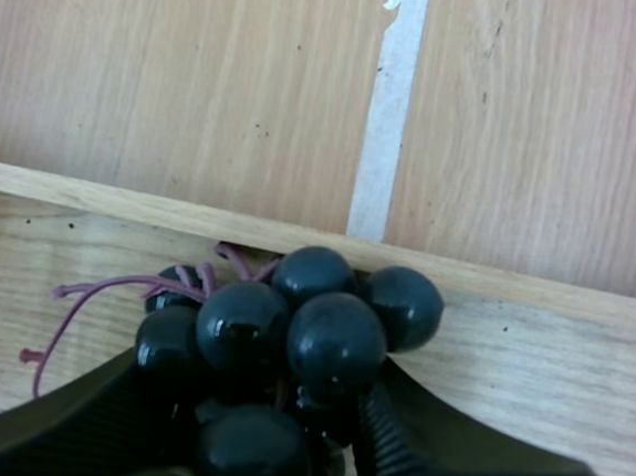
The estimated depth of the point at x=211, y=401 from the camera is 97 millimeters.
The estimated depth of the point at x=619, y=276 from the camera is 133 millimeters.
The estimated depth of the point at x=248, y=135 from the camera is 143 millimeters.
